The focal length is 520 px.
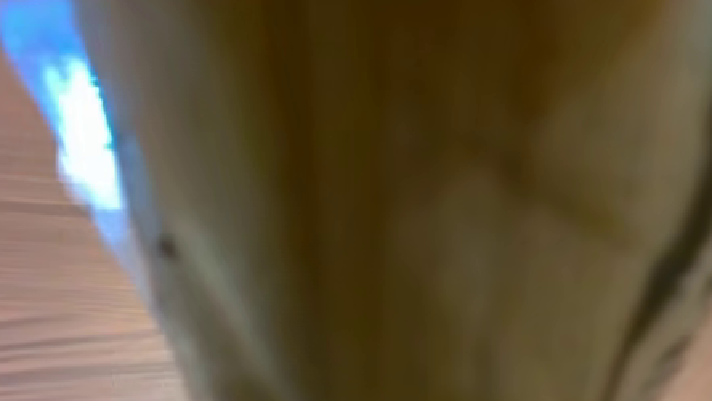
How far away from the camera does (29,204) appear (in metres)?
0.476

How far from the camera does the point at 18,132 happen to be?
1.662 feet

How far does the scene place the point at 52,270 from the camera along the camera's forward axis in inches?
17.79

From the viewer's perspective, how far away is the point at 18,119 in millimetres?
512

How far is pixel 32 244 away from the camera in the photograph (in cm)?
46.1

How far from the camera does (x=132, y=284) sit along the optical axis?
443 millimetres

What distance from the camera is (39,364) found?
0.420 meters

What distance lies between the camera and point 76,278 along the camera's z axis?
0.448 meters

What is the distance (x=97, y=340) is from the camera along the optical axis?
1.400ft
